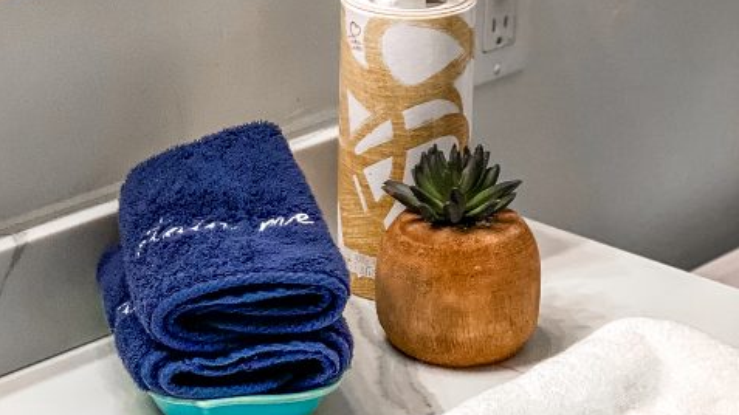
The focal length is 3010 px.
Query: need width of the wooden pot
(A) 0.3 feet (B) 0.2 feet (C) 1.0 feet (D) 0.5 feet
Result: A
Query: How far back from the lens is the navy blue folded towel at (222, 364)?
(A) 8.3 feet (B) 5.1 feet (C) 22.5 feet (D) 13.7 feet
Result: B
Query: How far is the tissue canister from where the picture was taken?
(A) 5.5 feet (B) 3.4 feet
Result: A
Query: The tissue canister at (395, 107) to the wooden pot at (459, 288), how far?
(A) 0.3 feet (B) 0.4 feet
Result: B
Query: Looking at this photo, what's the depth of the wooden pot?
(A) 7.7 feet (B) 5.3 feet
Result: B
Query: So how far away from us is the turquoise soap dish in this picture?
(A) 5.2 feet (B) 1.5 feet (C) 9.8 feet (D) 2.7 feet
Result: A
